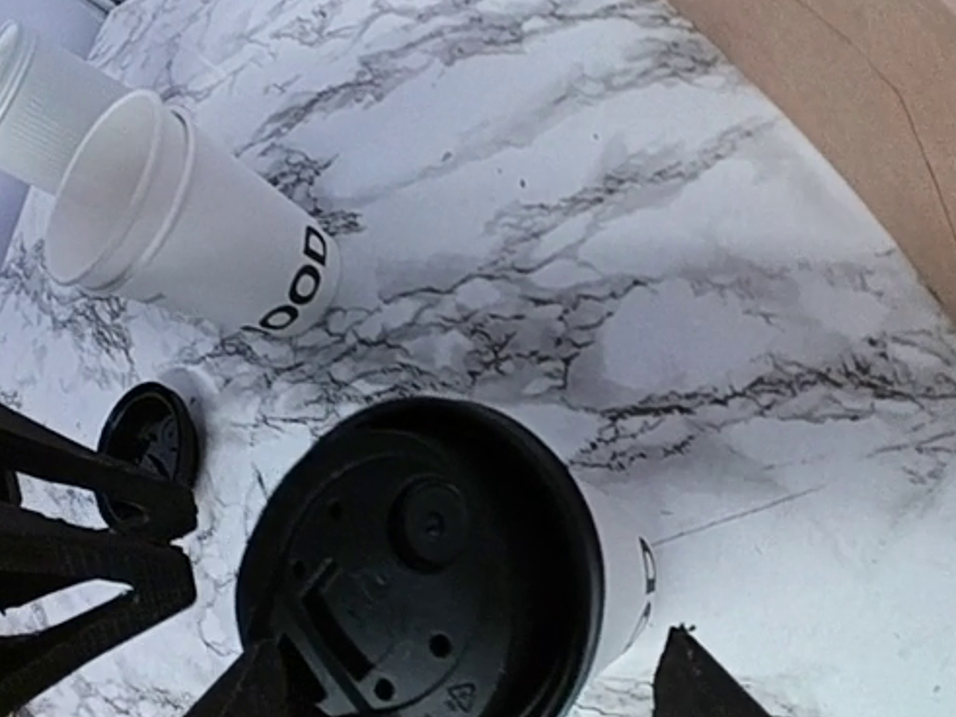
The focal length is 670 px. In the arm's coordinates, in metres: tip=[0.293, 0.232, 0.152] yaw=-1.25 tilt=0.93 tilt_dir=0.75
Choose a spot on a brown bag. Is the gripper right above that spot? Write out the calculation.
Brown bag: at (914, 14)
Going straight down, the gripper lands at: (533, 659)
Gap right in the picture ~ 0.101 m
Gap up in the picture ~ 0.123 m
Picture right, in the arm's axes = (cos(yaw), sin(yaw)) = (cos(-1.25), sin(-1.25)) = (0.315, -0.949)
Picture up, in the arm's axes = (-sin(yaw), cos(yaw)) = (0.949, 0.315)
Move = gap right * picture right + gap up * picture up = 0.101 * (0.315, -0.949) + 0.123 * (0.949, 0.315) = (0.149, -0.057) m
Goal = tip + move = (0.293, 0.232) + (0.149, -0.057) = (0.442, 0.175) m
Length of the move = sqrt(0.149**2 + (-0.057)**2) = 0.160 m
Lined up (within 0.02 m)? 0.160 >= 0.02, so no
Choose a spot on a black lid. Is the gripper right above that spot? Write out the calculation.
Black lid: at (421, 575)
Going straight down, the gripper lands at: (533, 659)
Gap right in the picture ~ -0.021 m
Gap up in the picture ~ 0.016 m
Picture right, in the arm's axes = (cos(yaw), sin(yaw)) = (cos(-1.25), sin(-1.25)) = (0.315, -0.949)
Picture up, in the arm's axes = (-sin(yaw), cos(yaw)) = (0.949, 0.315)
Move = gap right * picture right + gap up * picture up = -0.021 * (0.315, -0.949) + 0.016 * (0.949, 0.315) = (0.009, 0.025) m
Goal = tip + move = (0.293, 0.232) + (0.009, 0.025) = (0.302, 0.257) m
Length of the move = sqrt(0.009**2 + 0.025**2) = 0.027 m
Lined up (within 0.02 m)? 0.027 >= 0.02, so no
